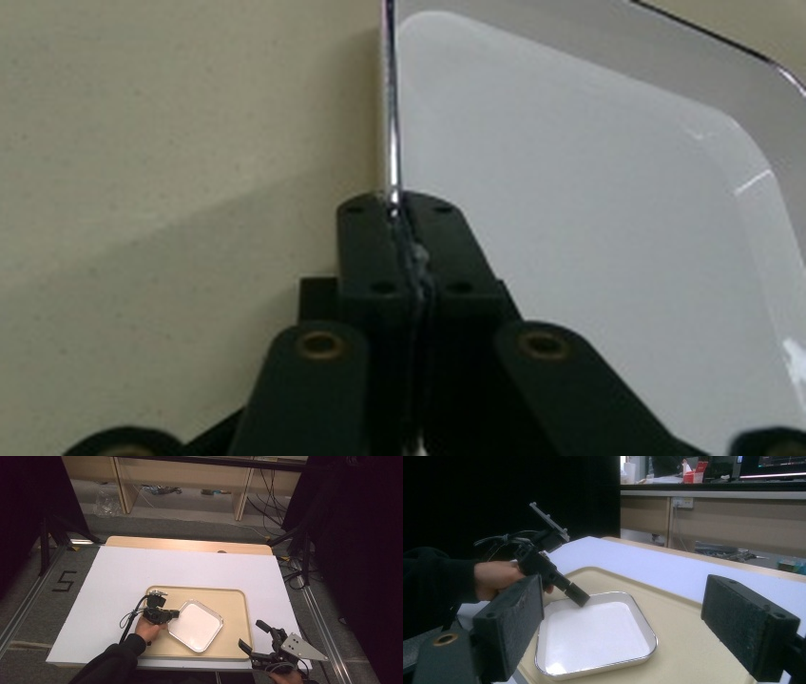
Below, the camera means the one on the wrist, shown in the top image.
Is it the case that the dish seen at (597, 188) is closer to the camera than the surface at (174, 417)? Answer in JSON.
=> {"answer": false}
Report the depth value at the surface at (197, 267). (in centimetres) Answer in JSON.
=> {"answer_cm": 10.8}
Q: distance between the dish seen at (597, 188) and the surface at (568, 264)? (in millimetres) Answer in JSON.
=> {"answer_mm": 27}
